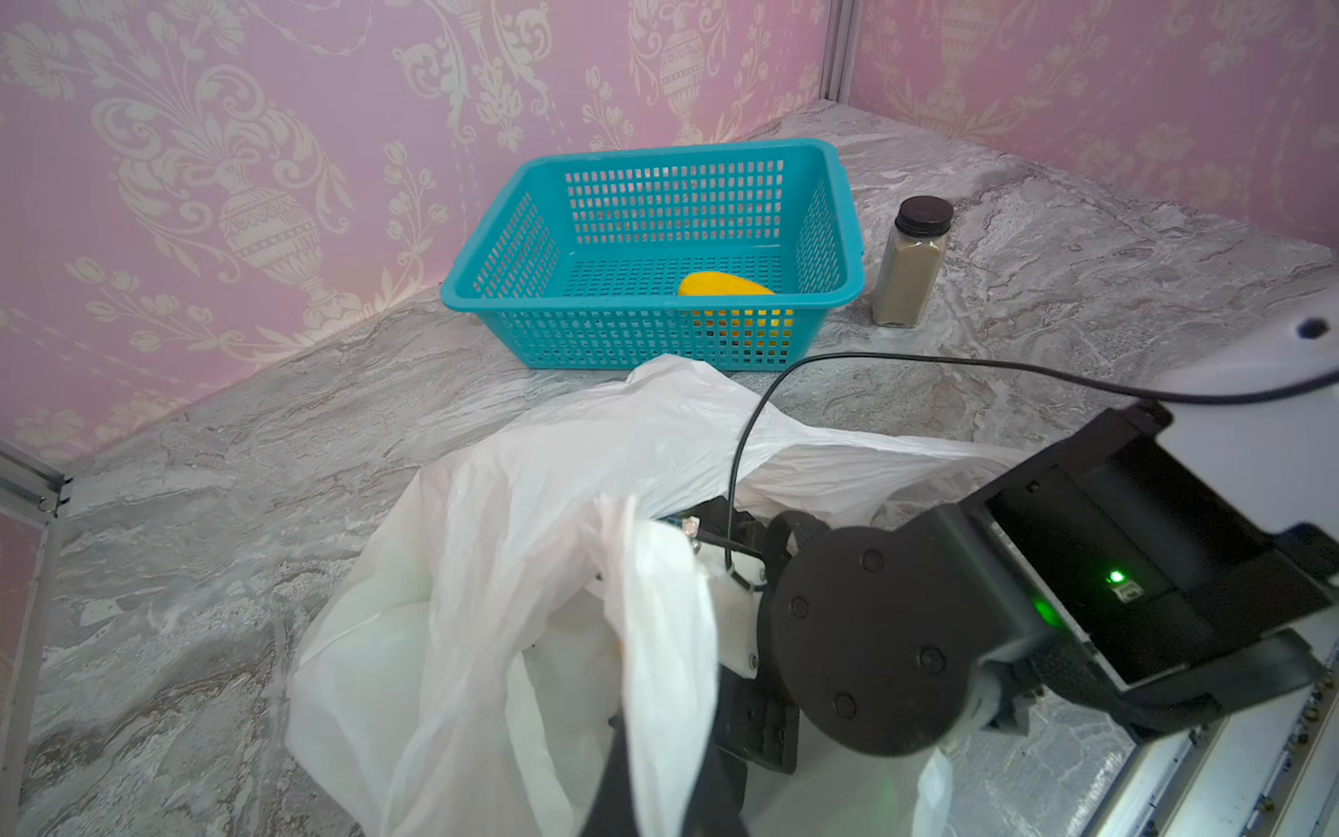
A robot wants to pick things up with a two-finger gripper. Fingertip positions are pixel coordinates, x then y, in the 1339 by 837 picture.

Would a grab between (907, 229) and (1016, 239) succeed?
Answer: No

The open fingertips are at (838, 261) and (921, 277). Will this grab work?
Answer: No

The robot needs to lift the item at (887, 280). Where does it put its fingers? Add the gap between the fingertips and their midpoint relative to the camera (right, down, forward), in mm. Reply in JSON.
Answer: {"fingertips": [[876, 237], [959, 250]], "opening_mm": 68, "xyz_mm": [224, -138, 418]}

